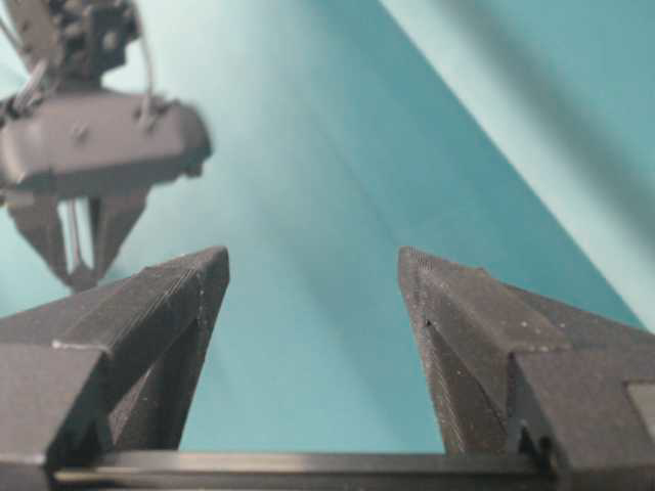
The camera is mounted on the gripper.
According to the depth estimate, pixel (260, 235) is 492 mm from the camera.
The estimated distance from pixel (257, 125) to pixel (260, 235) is 102 mm.
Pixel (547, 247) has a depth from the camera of 518 mm.
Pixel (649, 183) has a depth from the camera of 467 mm.
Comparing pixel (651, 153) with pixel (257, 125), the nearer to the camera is pixel (651, 153).
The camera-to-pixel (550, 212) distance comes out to 512 mm.
